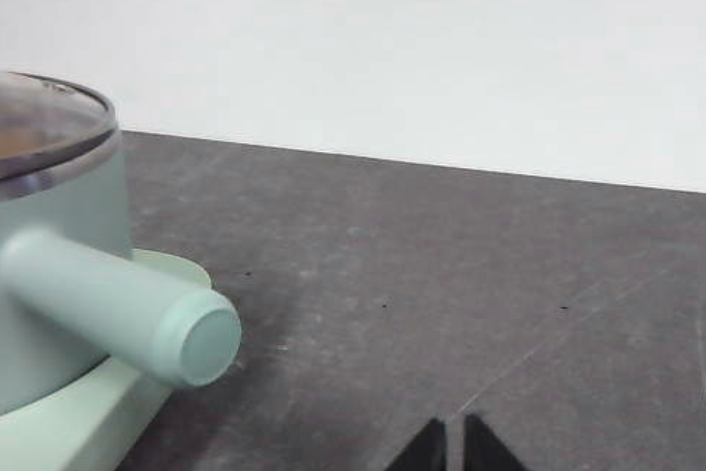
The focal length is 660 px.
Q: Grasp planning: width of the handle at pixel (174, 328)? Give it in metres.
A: About 0.028 metres
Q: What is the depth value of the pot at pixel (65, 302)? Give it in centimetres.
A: About 21.2 centimetres
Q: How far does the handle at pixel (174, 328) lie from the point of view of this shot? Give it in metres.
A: About 0.191 metres
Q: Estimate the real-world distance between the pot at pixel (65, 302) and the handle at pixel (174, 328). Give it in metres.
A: About 0.049 metres
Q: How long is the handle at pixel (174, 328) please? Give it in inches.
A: About 3.4 inches
